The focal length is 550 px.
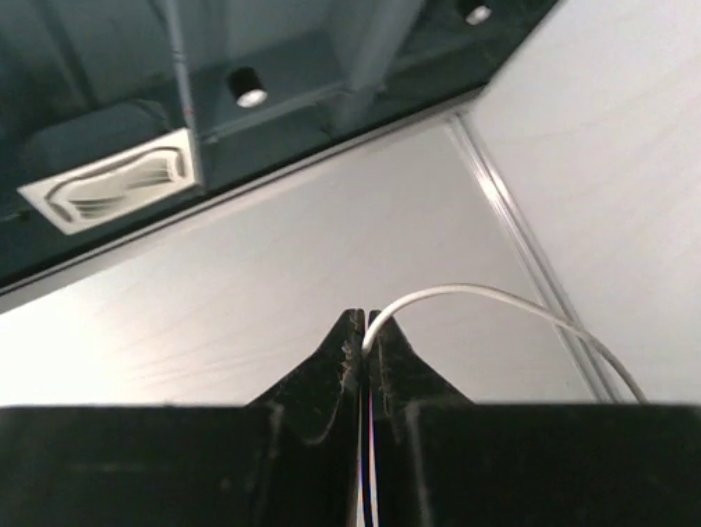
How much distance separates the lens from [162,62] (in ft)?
9.946

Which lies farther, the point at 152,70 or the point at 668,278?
the point at 152,70

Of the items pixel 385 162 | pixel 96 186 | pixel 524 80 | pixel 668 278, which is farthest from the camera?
pixel 96 186

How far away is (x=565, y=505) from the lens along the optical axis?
0.030 meters

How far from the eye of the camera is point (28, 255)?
339.6 centimetres

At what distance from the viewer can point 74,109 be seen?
307.0 cm

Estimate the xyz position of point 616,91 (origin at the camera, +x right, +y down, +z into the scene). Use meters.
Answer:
(0.296, -0.192, 0.590)

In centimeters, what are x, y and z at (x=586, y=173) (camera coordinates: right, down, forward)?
(31.0, -11.8, 70.4)

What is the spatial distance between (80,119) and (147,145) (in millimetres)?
435

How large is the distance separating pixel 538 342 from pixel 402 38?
2.735 metres

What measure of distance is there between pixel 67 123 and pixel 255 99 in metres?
1.153

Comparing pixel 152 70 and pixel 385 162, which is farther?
pixel 152 70

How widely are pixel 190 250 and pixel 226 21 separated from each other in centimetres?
265.9

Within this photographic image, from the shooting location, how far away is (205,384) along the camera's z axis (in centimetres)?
77.6

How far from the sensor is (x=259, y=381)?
0.789m

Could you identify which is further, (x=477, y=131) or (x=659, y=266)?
(x=477, y=131)

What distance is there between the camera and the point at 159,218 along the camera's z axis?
3.629 meters

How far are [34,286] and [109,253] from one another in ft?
1.527

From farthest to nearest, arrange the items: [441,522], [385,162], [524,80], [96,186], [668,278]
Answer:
[96,186] > [385,162] > [524,80] > [668,278] > [441,522]

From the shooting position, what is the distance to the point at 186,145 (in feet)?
10.064

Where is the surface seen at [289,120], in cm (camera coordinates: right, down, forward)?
(-44.6, -104.5, 399.6)

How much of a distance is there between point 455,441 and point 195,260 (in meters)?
0.799

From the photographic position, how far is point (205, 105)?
3.405m
